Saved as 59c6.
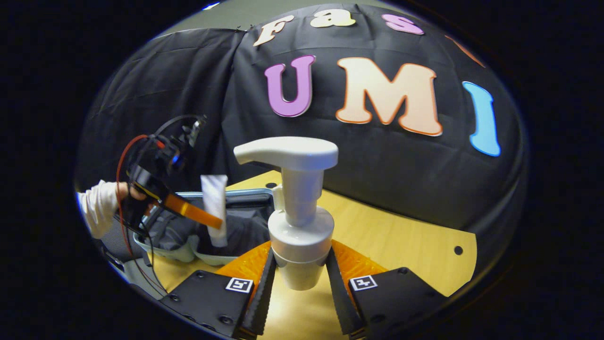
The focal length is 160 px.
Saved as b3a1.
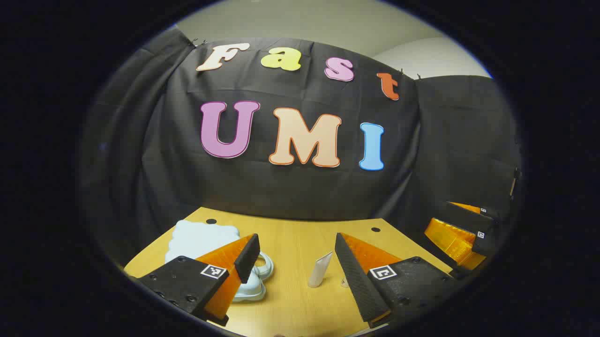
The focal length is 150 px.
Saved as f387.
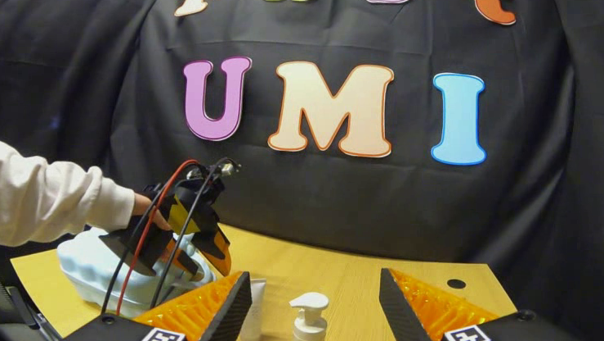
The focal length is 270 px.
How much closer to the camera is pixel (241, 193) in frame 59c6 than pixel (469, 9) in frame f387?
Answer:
0.142 m.
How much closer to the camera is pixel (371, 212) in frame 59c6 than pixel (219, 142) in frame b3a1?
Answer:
0.136 m.
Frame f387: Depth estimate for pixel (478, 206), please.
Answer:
About 0.634 m.
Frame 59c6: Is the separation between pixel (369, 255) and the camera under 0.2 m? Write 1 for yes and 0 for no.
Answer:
0
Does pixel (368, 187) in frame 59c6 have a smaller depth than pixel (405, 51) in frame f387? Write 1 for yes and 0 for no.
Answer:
1
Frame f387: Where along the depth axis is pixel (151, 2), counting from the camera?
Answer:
About 0.900 m.
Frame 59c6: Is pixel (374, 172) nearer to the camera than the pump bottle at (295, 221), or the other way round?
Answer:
The pump bottle at (295, 221).
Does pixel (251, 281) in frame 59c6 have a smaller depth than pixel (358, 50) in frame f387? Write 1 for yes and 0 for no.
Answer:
1
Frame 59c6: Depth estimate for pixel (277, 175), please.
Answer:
About 0.759 m.
